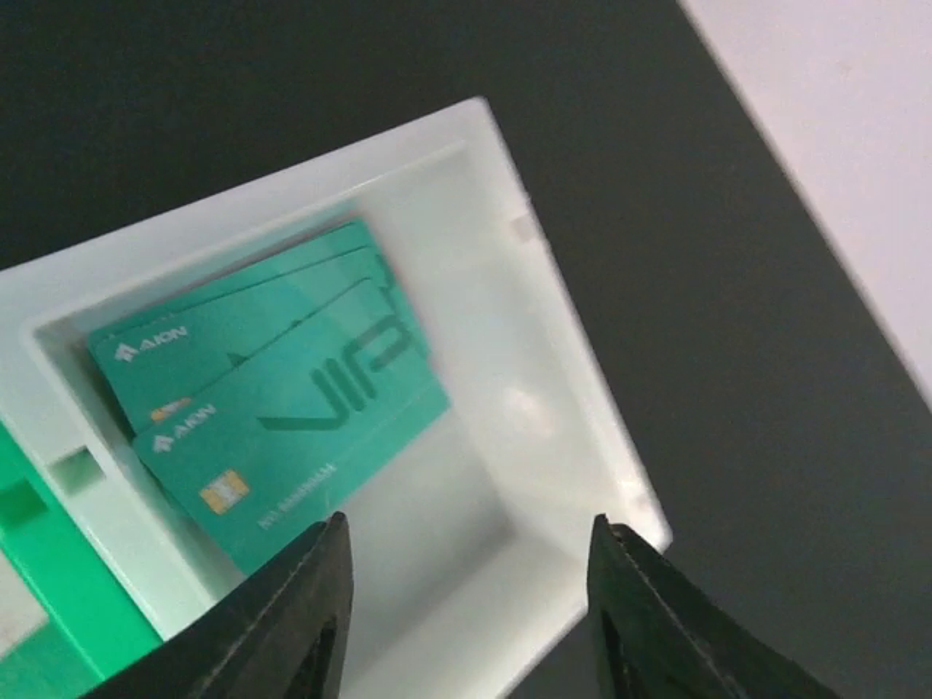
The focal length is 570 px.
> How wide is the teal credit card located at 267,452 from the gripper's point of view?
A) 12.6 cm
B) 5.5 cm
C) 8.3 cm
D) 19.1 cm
B) 5.5 cm
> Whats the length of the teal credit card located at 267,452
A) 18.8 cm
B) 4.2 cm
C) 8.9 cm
C) 8.9 cm
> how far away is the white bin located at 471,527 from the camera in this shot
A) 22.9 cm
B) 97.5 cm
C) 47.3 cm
A) 22.9 cm
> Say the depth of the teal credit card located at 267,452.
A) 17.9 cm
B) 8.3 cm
A) 17.9 cm
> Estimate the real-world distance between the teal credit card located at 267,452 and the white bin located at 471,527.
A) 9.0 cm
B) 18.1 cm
A) 9.0 cm
